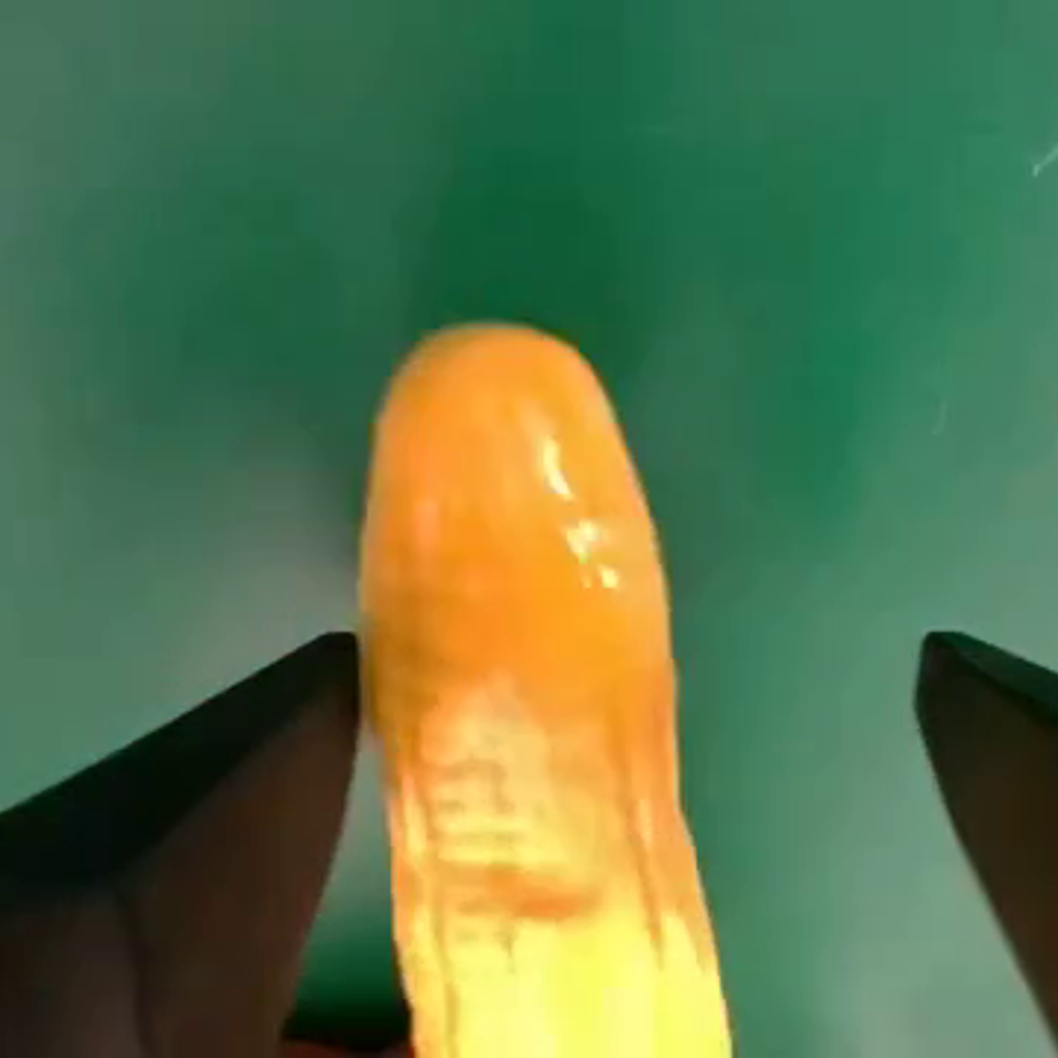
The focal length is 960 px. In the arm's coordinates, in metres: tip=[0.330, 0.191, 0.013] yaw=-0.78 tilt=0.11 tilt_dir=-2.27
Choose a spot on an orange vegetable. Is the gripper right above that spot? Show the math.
Orange vegetable: at (518, 677)
Spot straight below the gripper: (664, 687)
Error right in the picture: about -0.016 m
Error up in the picture: about 0.009 m
Picture right, in the arm's axes = (cos(yaw), sin(yaw)) = (cos(-0.78), sin(-0.78)) = (0.711, -0.703)
Picture up, in the arm's axes = (-sin(yaw), cos(yaw)) = (0.703, 0.711)
Move = error right * picture right + error up * picture up = -0.016 * (0.711, -0.703) + 0.009 * (0.703, 0.711) = (-0.005, 0.018) m
Target = tip + move = (0.330, 0.191) + (-0.005, 0.018) = (0.325, 0.209) m
Length of the move = sqrt((-0.005)^2 + 0.018^2) = 0.019 m
Lined up (within 0.02 m)? 0.019 < 0.02, so yes
